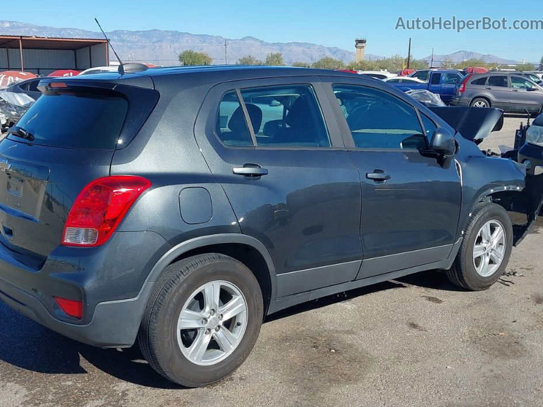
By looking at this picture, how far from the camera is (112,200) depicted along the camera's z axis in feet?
10.4

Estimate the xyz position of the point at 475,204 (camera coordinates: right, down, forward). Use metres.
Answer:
(1.70, 0.01, 5.14)

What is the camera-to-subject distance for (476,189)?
507cm

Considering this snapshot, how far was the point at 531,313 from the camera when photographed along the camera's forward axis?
193 inches

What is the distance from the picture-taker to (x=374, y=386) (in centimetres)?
370

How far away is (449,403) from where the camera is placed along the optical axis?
352cm

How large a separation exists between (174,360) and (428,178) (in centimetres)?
238

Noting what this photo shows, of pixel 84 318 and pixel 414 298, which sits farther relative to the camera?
pixel 414 298

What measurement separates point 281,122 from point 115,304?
1.63 metres

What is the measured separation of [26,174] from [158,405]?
4.95 ft

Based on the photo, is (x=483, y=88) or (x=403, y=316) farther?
(x=483, y=88)

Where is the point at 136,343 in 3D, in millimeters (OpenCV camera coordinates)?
(-891, 923, 4042)

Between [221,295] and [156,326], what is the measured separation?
51cm

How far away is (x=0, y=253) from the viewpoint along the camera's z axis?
367 centimetres

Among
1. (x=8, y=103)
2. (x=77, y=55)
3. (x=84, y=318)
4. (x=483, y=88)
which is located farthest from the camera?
(x=77, y=55)

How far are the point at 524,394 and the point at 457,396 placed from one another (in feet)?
1.33

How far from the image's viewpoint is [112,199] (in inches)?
125

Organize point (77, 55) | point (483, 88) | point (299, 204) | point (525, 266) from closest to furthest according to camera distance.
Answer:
point (299, 204) → point (525, 266) → point (483, 88) → point (77, 55)

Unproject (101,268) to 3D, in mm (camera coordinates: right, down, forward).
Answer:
(-875, 336, 3162)

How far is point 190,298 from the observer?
3.46 meters

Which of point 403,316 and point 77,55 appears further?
point 77,55

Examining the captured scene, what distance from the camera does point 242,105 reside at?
3.82 metres

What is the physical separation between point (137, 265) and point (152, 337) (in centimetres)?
42
